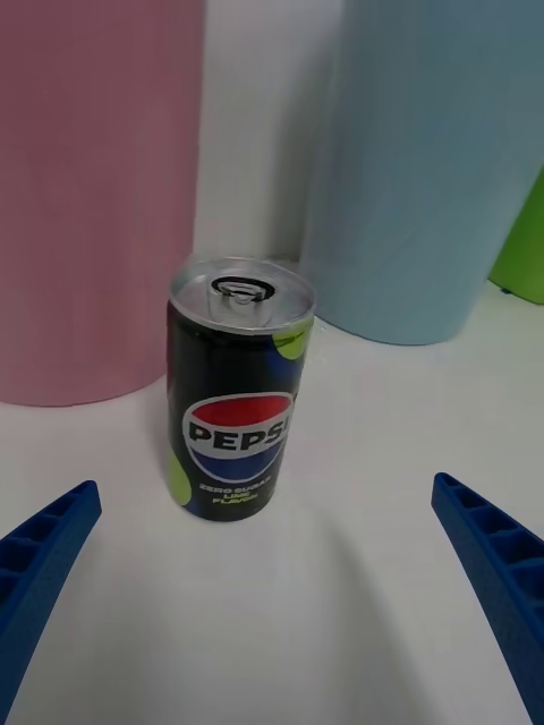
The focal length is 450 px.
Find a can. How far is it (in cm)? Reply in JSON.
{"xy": [237, 391], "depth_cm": 15.1}
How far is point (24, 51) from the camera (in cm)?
14.8
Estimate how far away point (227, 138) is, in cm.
35.5
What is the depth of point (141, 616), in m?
0.159
